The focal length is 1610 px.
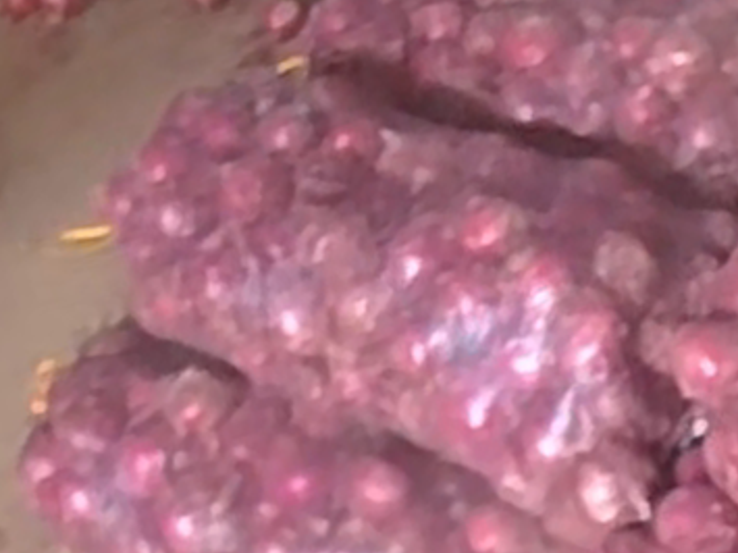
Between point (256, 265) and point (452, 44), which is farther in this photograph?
point (452, 44)

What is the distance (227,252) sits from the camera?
180.2 cm

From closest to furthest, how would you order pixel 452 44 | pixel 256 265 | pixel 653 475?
pixel 653 475 → pixel 256 265 → pixel 452 44

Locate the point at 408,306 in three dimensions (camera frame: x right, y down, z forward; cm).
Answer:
(4.2, 3.2, 169.2)

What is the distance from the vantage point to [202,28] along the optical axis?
2.858 metres

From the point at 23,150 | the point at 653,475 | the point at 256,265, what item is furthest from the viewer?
the point at 23,150

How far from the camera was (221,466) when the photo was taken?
1.847 metres

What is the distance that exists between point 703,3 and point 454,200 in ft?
1.441

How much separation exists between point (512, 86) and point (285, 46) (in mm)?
846

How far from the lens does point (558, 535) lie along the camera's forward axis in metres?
1.731

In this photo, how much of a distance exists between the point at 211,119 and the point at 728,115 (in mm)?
606

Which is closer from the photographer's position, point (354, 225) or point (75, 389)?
point (354, 225)

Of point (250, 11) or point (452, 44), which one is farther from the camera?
point (250, 11)

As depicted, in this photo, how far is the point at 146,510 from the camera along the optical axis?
1.846m

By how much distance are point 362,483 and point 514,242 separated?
321mm

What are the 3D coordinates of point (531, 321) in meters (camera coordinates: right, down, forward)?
(0.165, 0.045, 1.627)

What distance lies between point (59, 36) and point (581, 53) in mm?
1211

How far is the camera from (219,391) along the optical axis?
6.127ft

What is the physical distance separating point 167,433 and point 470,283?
0.428m

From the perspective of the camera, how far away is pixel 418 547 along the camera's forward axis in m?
1.731

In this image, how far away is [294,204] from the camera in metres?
1.789

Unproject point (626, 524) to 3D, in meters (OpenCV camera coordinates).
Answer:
(0.250, 0.241, 1.552)

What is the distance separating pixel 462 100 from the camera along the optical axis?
2015 millimetres
